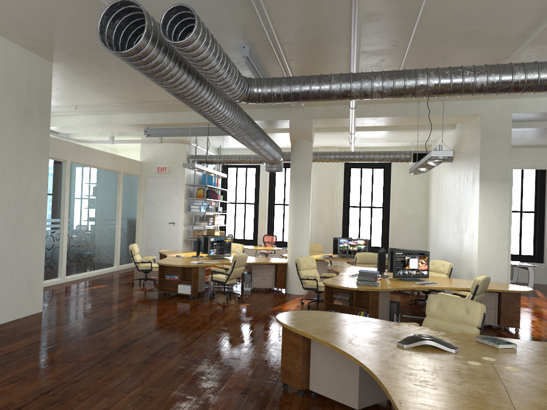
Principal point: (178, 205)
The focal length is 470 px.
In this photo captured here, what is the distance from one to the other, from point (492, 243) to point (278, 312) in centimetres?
474

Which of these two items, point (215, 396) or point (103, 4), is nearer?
point (215, 396)

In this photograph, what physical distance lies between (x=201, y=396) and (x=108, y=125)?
927 centimetres

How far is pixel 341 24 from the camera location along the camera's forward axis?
6295 millimetres

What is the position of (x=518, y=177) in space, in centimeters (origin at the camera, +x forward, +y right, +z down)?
(2320, 1666, -135)

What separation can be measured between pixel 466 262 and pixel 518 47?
5.46 meters

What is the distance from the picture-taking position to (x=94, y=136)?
52.5 feet

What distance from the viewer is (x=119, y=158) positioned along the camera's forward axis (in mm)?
14357

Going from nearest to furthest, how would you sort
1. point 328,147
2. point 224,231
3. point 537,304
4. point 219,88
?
point 219,88
point 537,304
point 328,147
point 224,231

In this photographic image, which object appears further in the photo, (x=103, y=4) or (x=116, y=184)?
(x=116, y=184)

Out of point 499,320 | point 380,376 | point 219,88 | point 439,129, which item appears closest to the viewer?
point 380,376

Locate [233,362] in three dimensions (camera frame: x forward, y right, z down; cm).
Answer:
(595, 69, 198)

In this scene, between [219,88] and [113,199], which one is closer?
[219,88]

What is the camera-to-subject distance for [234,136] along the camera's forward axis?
8.89 m

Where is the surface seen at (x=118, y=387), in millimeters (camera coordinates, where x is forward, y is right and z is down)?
(4962, -634, 1911)

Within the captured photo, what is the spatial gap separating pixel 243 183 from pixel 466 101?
1482 centimetres

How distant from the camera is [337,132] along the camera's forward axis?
13.4 metres

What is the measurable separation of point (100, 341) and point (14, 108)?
389 centimetres

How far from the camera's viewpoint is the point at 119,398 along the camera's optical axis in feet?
15.3

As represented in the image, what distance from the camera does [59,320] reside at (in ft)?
25.6

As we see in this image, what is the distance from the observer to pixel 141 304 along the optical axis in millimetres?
9439

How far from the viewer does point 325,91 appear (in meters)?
6.03

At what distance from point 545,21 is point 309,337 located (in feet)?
16.8
